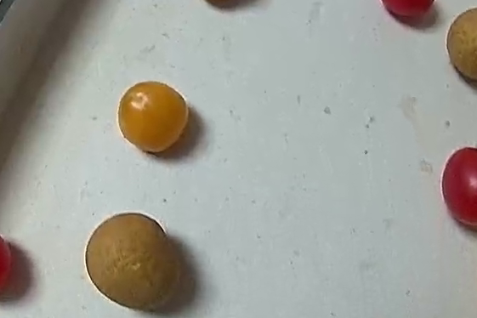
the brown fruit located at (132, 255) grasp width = 2.4 cm
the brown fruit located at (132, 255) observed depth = 14.0 cm
